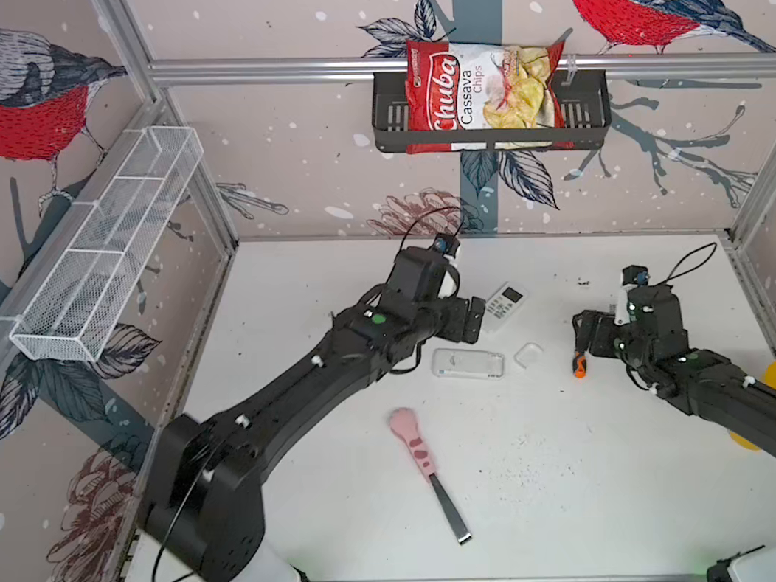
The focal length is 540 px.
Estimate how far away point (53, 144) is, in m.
0.763
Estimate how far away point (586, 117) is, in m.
0.955
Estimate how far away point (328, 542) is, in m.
0.836
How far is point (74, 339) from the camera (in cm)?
63.6
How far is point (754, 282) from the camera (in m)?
1.203
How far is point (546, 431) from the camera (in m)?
0.935
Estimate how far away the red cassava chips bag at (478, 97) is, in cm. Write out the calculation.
Opposite edges: (403, 97), (554, 97)
Actual size ≈ 25.0 cm
Size in pixels = 554 - 403 = 151 px
Distance = focal length * actual size / size in pixels = 540 * 25.0 / 151 = 89.4 cm
